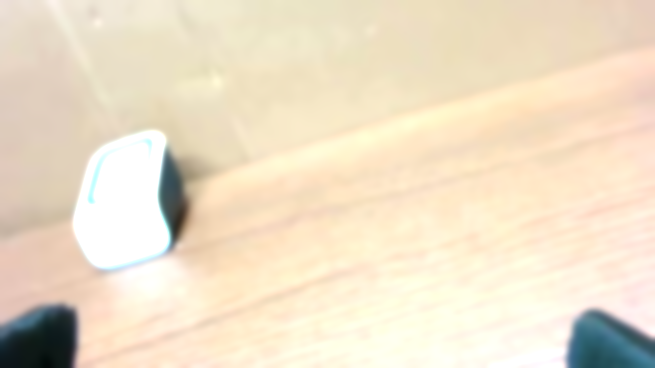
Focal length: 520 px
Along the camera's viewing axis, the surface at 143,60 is 59.5 cm out.
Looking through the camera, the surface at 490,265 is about 36.5 cm away.
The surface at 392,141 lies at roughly 57.2 cm from the camera.
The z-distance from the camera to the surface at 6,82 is 61.4 cm.
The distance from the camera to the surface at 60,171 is 67.4 cm.
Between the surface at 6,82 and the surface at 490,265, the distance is 58.8 cm.
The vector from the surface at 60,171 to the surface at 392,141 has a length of 43.5 cm.
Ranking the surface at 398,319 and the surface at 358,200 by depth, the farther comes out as the surface at 358,200.
